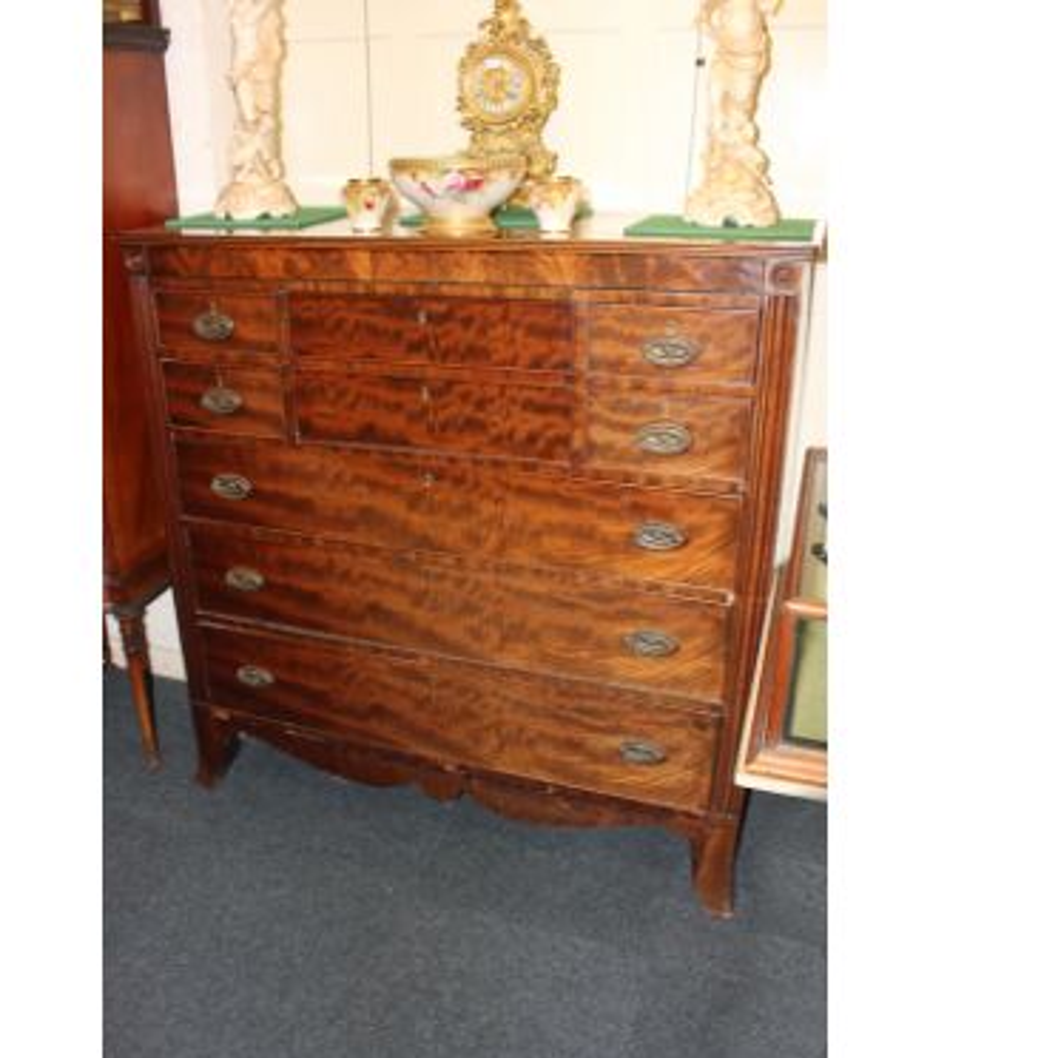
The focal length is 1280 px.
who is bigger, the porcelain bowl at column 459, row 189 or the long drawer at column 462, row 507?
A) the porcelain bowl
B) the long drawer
B
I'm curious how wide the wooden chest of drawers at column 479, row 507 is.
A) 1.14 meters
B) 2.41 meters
A
